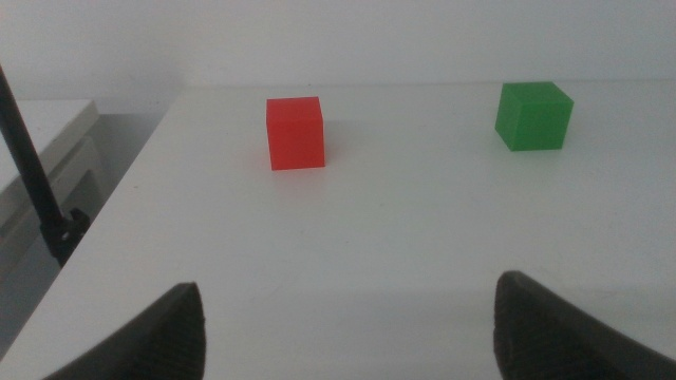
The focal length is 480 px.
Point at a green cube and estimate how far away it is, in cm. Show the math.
Location: (536, 106)
Edges: (498, 116), (569, 116)
Apparent size = 569 - 498 = 71 px
Real size ≈ 6.7 cm
Depth = focal length * real size / apparent size = 480 * 6.7 / 71 = 45.3 cm
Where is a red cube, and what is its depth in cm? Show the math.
Location: (294, 114)
Edges: (293, 99), (297, 168)
Apparent size = sqrt((297 - 293)^2 + (168 - 99)^2) = 69 px
Real size ≈ 6.8 cm
Depth = focal length * real size / apparent size = 480 * 6.8 / 69 = 47.3 cm
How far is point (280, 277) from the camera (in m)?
0.336
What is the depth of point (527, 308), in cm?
10.0
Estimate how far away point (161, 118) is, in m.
0.651
